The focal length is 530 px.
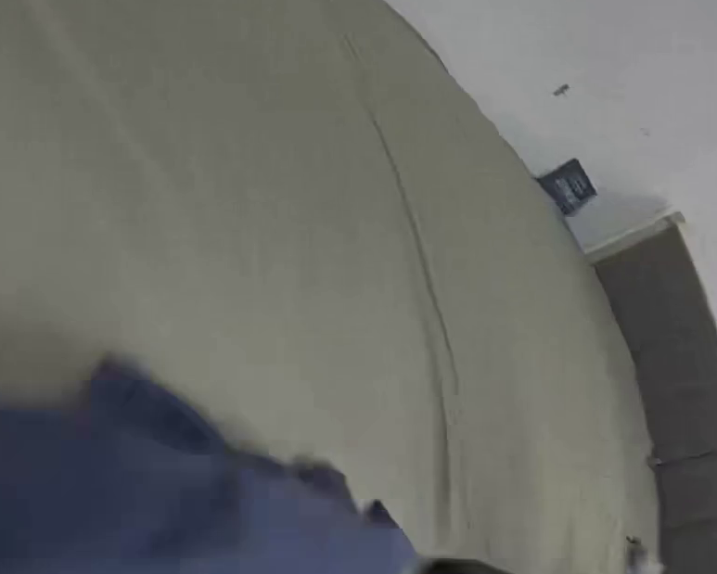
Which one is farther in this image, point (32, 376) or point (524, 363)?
point (524, 363)

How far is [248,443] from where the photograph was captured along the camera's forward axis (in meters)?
0.23

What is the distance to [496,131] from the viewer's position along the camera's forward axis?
114.8 cm

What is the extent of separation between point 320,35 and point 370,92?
81 mm

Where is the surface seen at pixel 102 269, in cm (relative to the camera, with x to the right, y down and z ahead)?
(-10.7, -0.9, 20.4)

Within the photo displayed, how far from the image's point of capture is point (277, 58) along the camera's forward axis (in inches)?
16.59

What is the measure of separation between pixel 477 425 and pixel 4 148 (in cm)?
41.3

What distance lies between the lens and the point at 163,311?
0.22 metres

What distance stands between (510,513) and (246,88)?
42.8cm

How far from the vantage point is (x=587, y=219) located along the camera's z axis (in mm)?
1514

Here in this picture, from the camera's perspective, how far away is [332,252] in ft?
1.17

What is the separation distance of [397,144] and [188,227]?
351mm

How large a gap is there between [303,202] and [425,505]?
219mm

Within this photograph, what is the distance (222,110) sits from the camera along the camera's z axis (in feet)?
1.05

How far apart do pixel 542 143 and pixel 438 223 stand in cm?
88.1

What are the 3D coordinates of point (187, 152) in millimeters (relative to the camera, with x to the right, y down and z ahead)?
(-91, -76, 277)

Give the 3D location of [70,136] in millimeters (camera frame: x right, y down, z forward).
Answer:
(-129, -74, 214)

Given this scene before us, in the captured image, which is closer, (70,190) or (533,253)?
(70,190)

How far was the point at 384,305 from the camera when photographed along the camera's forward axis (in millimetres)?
387

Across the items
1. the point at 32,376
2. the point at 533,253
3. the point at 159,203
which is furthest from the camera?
the point at 533,253

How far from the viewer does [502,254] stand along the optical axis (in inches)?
28.55

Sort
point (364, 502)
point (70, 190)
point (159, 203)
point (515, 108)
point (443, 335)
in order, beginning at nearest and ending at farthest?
1. point (70, 190)
2. point (159, 203)
3. point (364, 502)
4. point (443, 335)
5. point (515, 108)
